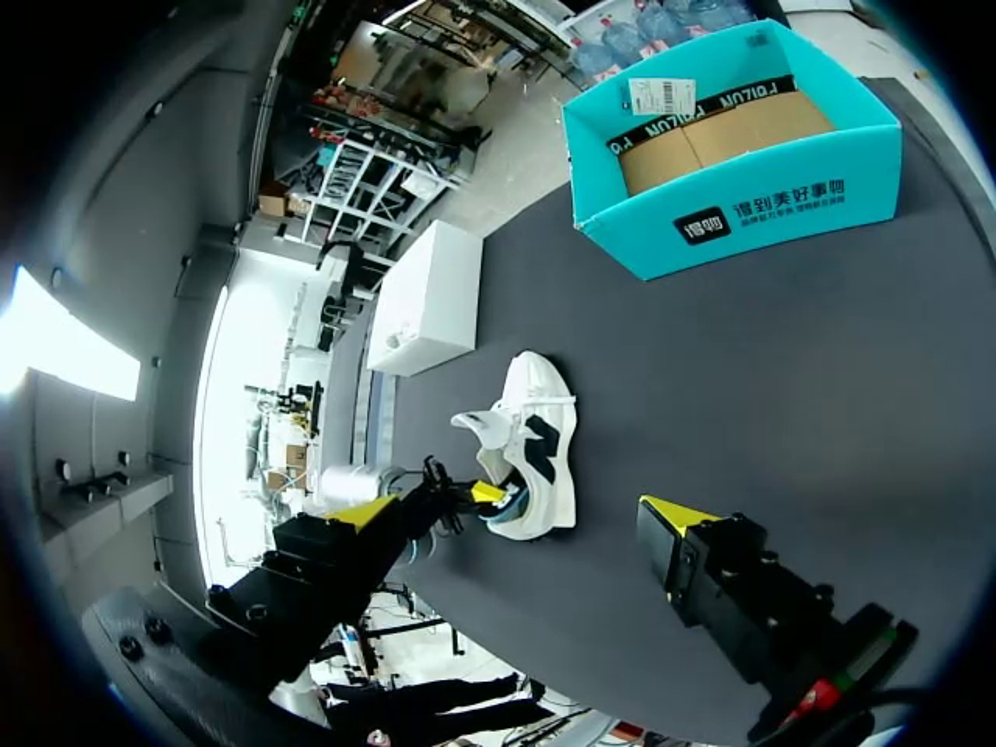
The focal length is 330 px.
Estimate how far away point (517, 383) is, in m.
0.504
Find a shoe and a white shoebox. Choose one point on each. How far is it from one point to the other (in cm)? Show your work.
Shoe: at (523, 434), depth ≈ 44.2 cm
White shoebox: at (427, 304), depth ≈ 64.2 cm
Difference across the image ≈ 30.6 cm
Depth difference = 64.2 - 44.2 = 20.0 cm
Straight-line distance = √(difference across the image² + depth difference²) = √(30.6² + 20.0²) = 36.6 cm
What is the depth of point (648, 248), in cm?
34.6
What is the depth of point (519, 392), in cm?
48.9
